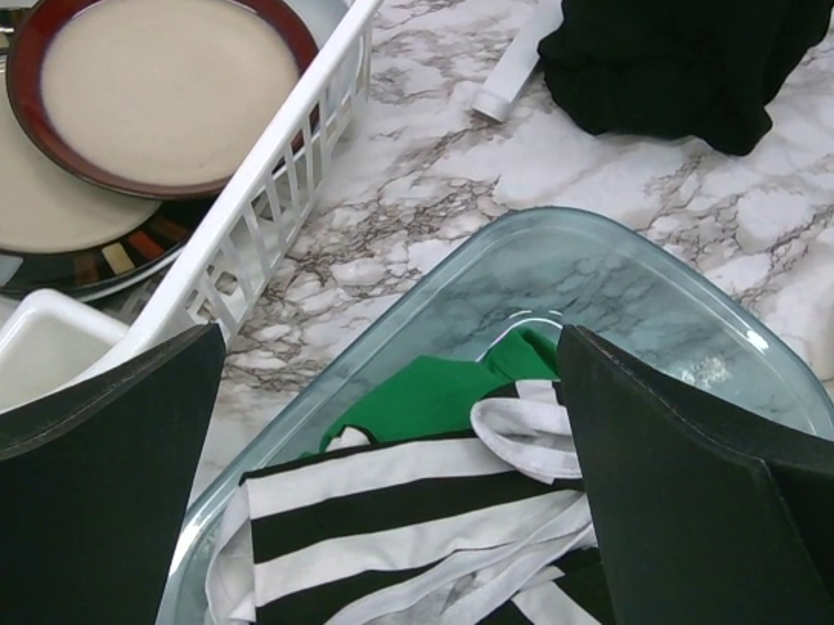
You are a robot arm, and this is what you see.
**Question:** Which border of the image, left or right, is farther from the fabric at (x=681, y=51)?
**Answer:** left

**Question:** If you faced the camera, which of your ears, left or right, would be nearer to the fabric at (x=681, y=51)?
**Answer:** left

